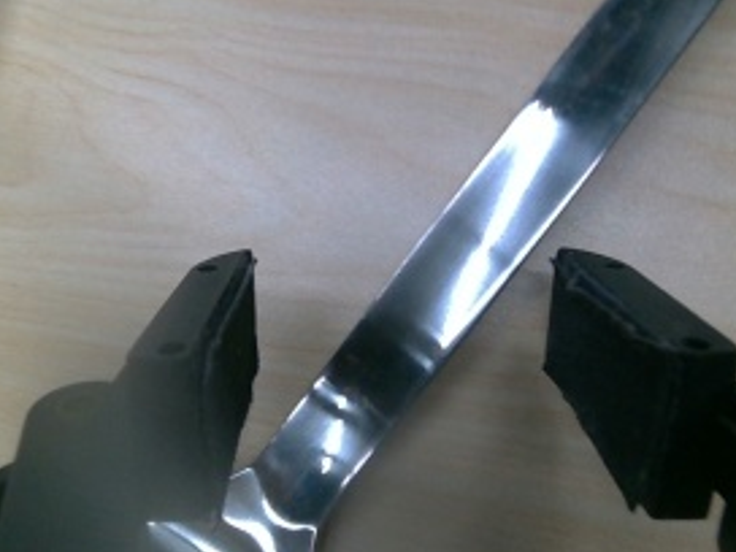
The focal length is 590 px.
### How far off is pixel column 480, row 336 from whoever took this picture (m)?
0.116

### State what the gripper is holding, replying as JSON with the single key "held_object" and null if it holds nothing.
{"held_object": null}

### I'd like the distance from the camera to the point near column 483, row 244. Give it in m.
0.106

### Pixel column 596, row 136 and pixel column 677, row 445: which is further from the camera?
pixel column 596, row 136

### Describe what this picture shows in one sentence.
A shiny metal utensil or tool with a long flat shaft lies diagonally across a light wood-grain surface, with two dark gripper fingers on either side.

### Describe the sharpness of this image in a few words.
Slightly soft and grainy

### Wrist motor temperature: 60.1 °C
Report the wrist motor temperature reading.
60.1 °C

